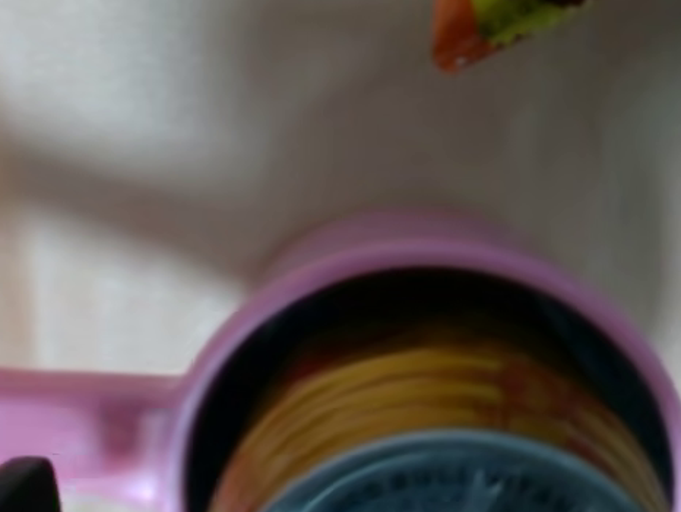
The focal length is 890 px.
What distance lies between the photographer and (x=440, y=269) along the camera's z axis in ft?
0.453

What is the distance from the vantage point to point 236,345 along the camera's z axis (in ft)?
0.457

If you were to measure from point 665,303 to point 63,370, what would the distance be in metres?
0.131

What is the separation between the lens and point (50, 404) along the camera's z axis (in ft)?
0.468

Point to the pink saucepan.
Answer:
(424, 240)

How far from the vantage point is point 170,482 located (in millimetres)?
144

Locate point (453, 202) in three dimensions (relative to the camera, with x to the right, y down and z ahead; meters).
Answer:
(0.024, -0.011, 0.184)

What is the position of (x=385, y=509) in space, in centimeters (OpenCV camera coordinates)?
(0.5, 3.0, 10.5)

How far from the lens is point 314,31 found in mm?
176

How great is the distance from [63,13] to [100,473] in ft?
0.293

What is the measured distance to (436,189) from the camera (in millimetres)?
184

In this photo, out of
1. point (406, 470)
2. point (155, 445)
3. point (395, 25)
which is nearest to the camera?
point (406, 470)

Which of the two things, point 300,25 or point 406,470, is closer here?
point 406,470

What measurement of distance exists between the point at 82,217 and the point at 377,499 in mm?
108

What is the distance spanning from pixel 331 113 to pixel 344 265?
53 millimetres

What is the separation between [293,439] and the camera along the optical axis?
0.371 ft

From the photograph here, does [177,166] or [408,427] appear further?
[177,166]

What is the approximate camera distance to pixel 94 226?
0.189 metres

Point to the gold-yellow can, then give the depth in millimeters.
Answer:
(409, 394), 110 millimeters
